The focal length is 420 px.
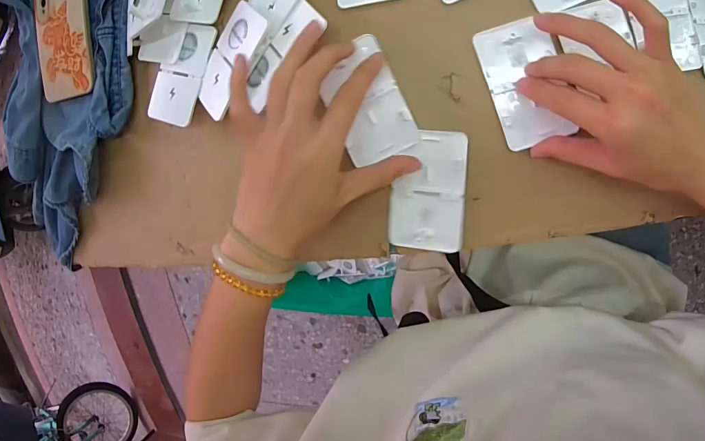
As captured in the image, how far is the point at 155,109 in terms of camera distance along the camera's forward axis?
1.098 feet

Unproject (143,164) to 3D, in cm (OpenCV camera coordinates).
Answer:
(-20.8, -4.8, 37.8)

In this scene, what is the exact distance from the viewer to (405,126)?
0.292 m

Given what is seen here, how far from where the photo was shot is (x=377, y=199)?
314 millimetres

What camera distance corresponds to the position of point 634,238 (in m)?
0.394

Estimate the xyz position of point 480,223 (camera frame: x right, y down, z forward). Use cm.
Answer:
(9.2, 0.3, 29.8)

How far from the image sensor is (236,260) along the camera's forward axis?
0.286 meters

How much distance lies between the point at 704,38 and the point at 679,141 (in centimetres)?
11.9

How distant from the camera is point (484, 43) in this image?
10.25 inches

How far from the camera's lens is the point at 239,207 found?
0.286m

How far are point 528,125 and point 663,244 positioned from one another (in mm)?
295

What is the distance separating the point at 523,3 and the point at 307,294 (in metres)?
0.958

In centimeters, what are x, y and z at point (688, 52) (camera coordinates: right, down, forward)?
(23.4, -11.7, 21.2)

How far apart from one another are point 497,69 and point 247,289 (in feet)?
0.755

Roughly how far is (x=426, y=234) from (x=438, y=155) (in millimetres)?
59

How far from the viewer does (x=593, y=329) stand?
28.8cm

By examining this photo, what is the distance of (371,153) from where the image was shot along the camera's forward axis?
304mm

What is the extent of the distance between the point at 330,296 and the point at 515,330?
2.692 ft
